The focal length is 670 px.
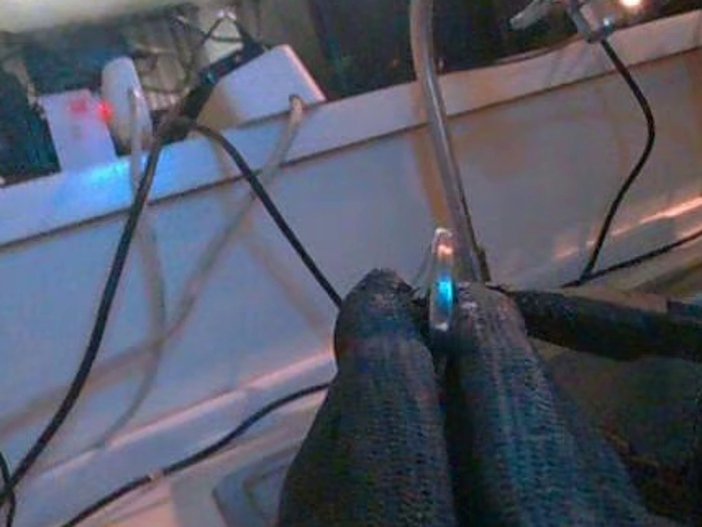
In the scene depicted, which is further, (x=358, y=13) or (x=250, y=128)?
(x=358, y=13)

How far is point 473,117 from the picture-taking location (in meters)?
0.595

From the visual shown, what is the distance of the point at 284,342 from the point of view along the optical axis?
54.4 centimetres

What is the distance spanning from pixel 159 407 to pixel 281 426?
0.094 m

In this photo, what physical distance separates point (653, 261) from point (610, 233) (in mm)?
51

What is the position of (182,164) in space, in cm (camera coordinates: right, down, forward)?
(-12.0, -7.0, 48.1)

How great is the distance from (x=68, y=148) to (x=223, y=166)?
4.73 inches

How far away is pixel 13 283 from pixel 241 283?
0.160 metres

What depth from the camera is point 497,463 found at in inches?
2.38

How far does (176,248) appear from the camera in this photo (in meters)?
0.504

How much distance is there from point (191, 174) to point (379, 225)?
0.548ft

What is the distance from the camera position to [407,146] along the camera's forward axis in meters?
0.573

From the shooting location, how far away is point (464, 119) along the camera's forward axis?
1.945 feet

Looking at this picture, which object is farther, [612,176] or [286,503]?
[612,176]

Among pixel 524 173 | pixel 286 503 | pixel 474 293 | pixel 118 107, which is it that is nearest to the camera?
pixel 286 503

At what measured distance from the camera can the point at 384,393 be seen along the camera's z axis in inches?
2.63

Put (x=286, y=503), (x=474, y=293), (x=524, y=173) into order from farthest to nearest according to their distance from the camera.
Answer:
(x=524, y=173) > (x=474, y=293) > (x=286, y=503)

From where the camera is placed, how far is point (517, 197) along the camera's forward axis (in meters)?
0.623

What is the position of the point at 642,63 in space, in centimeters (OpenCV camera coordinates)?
(29.5, -20.2, 65.8)

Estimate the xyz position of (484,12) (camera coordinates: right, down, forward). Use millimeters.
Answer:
(128, -238, 628)

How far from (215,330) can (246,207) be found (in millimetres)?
99

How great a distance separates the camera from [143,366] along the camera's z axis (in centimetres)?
50.3

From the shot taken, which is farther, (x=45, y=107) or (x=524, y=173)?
(x=524, y=173)
